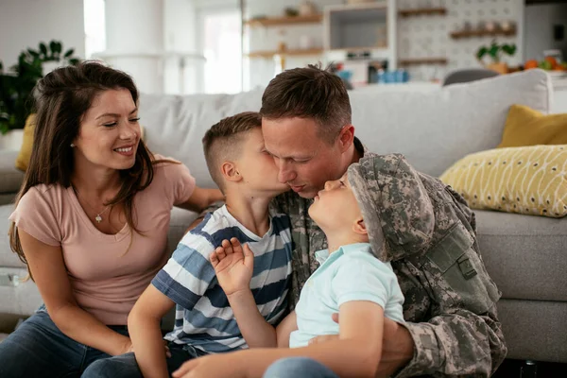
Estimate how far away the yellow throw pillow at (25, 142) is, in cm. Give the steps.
Opposite edges: (34, 113), (20, 170)
Physical span ≈ 26.4 cm
Apparent span = √((34 - 20)² + (170 - 113)²) = 59 px
Focal length ≈ 560 px
Depth = focal length × physical span / apparent span = 560 × 26.4 / 59 = 250.6 cm
